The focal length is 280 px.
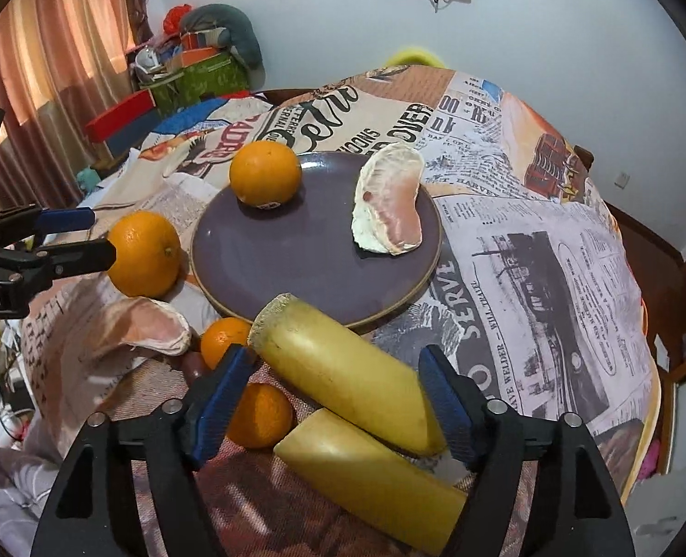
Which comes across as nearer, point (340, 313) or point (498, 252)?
point (340, 313)

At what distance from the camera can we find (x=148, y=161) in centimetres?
34.4

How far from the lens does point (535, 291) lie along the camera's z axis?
0.595ft

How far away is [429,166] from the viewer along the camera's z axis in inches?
11.72

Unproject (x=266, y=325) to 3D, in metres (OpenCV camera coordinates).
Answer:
(-0.034, 0.021, 0.123)

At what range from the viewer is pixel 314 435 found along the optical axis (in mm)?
106

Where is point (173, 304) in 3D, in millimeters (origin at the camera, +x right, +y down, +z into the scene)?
(-125, 19, 183)

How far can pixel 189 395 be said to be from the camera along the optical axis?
0.250 feet

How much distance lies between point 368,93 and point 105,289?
18.99 inches

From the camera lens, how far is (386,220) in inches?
8.03

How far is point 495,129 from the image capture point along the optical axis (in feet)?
1.220

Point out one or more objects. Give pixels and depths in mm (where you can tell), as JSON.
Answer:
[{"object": "peeled pomelo segment", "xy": [145, 326], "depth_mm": 141}, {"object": "pomelo wedge", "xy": [389, 213], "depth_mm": 205}, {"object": "curtain", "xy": [42, 89]}, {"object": "stuffed bag", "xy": [194, 76], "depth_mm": 1027}, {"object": "dark purple plate", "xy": [304, 278], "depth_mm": 194}]

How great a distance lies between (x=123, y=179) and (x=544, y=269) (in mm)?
562

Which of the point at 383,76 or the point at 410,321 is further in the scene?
the point at 383,76

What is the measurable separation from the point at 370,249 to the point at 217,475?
0.172 m

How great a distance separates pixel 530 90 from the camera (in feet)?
2.907

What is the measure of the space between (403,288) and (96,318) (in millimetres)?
219

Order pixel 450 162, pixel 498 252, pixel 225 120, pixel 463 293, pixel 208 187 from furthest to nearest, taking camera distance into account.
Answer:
pixel 225 120 → pixel 450 162 → pixel 208 187 → pixel 498 252 → pixel 463 293
